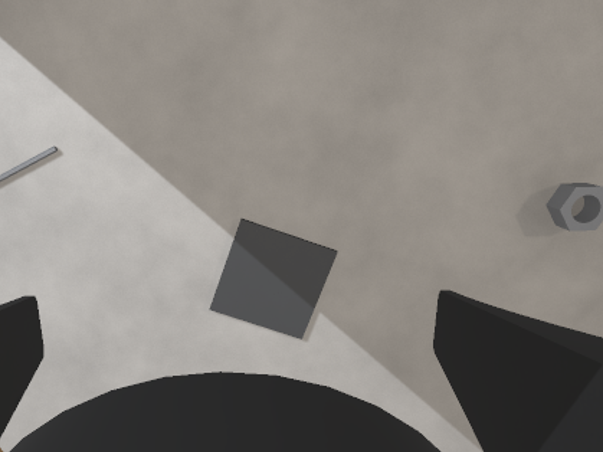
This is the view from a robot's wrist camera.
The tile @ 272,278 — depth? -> Approx. 284 millimeters
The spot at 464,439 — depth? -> Approx. 330 millimeters
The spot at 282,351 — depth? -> Approx. 301 millimeters
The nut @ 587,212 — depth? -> Approx. 288 millimeters
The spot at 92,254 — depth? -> Approx. 273 millimeters
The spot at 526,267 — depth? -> Approx. 300 millimeters
